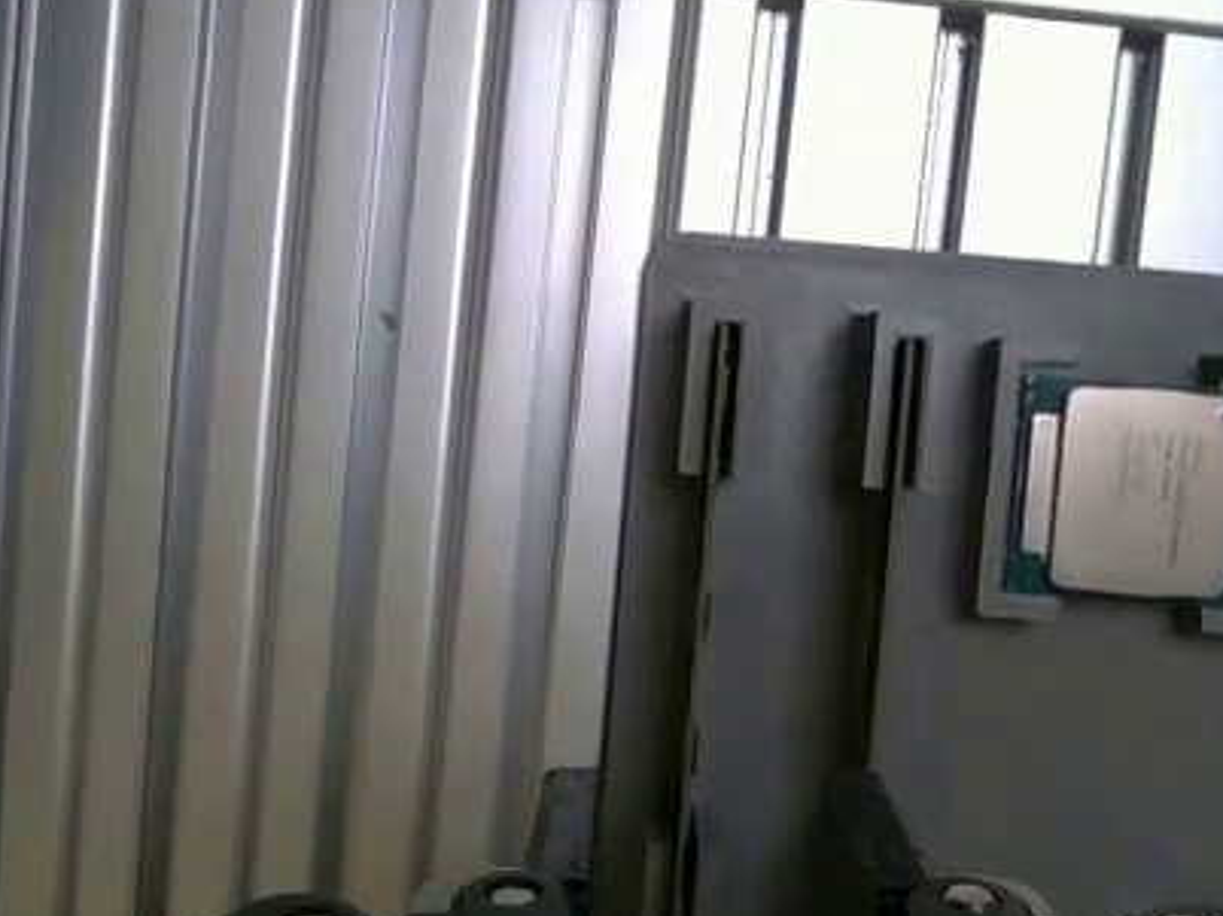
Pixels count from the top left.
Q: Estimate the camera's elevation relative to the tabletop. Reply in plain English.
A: It's 0.265 m up.
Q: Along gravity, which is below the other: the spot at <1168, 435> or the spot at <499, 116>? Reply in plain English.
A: It's the spot at <499, 116>.
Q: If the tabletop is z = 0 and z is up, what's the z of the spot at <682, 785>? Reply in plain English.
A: Its height is 0.018 m.
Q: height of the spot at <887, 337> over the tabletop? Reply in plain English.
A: Its height is 0.031 m.
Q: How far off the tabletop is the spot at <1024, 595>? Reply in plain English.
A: Its height is 0.019 m.
